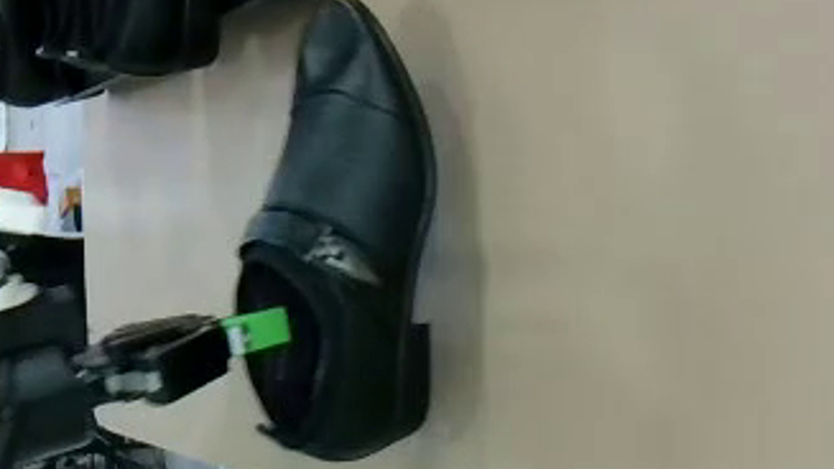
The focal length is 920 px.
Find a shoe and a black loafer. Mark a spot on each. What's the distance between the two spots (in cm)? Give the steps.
Shoe: pixel (3, 6), depth ≈ 69.2 cm
Black loafer: pixel (337, 233), depth ≈ 50.7 cm
Offset in the image plane ≈ 34.0 cm
Depth offset = 69.2 − 50.7 = 18.5 cm
Distance = √(offset in the image plane² + depth offset²) = √(34.0² + 18.5²) = 38.7 cm
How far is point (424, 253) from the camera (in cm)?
58.3
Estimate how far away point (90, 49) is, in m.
0.634
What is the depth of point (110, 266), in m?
1.033
